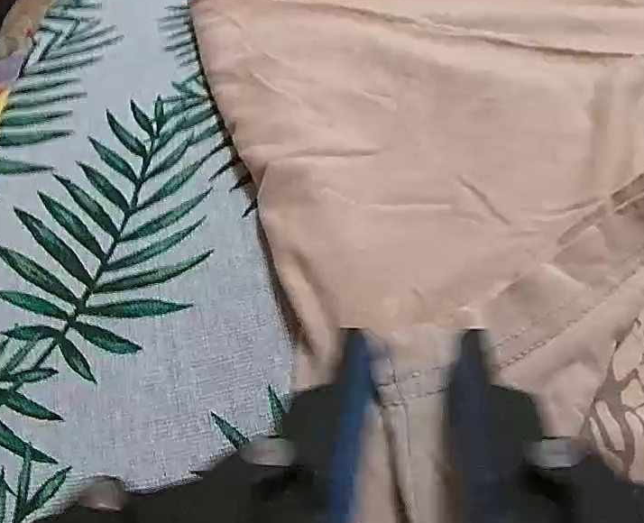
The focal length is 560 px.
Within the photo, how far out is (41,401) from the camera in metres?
0.132

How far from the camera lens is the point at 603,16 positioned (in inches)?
8.08

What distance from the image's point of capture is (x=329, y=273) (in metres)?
0.142

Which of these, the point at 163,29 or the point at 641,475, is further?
the point at 163,29

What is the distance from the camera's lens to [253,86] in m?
0.186

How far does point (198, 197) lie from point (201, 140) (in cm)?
2.5

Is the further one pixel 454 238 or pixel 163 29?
pixel 163 29

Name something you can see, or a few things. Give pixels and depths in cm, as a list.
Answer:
- peach T-shirt (473,120): 17.2 cm
- leaf-print sheet (112,237): 16.0 cm

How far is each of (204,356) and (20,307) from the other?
0.206 ft

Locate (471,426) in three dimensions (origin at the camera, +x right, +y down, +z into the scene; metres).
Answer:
(0.024, 0.028, 0.088)

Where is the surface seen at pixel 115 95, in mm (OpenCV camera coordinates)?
(-82, -62, 199)

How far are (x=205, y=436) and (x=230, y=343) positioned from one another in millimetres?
25

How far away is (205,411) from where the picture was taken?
0.126 metres

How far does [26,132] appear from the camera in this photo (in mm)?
193

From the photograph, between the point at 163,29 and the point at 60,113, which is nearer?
the point at 60,113

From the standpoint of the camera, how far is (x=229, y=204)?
0.162 meters

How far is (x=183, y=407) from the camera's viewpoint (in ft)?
0.420

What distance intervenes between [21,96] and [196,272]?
0.439 feet
